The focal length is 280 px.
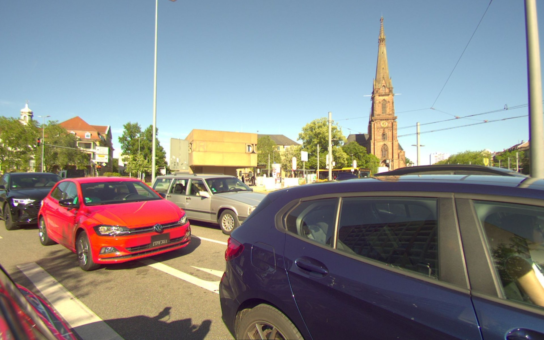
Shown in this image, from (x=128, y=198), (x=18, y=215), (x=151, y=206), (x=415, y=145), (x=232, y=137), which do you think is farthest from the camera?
(x=232, y=137)

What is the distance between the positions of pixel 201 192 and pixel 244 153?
32207mm

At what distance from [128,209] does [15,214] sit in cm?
537

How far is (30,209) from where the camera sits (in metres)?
7.63

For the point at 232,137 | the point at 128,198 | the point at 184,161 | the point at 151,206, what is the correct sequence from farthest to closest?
the point at 232,137 → the point at 184,161 → the point at 128,198 → the point at 151,206

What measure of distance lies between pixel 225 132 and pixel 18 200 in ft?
106

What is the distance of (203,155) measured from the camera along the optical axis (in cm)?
3795

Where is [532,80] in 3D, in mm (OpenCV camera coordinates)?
(6211, -2010, 6631)

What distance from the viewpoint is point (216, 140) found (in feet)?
127

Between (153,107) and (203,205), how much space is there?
36.8 ft

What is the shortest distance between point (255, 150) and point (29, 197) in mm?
33679

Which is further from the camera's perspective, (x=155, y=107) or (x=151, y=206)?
(x=155, y=107)

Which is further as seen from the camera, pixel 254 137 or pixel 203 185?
pixel 254 137

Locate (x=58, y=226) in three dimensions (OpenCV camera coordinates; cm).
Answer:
(-378, 100, 511)

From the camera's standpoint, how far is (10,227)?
7.78m

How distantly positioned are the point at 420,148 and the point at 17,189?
3216cm

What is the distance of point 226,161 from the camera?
128ft

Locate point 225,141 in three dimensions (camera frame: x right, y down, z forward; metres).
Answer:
(-5.89, -3.65, 39.16)

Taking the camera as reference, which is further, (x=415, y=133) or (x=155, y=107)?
(x=415, y=133)

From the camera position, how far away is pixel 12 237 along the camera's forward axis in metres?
7.02

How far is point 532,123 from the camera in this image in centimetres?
666

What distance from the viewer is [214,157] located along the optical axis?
126ft

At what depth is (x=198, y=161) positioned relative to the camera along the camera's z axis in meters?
37.7
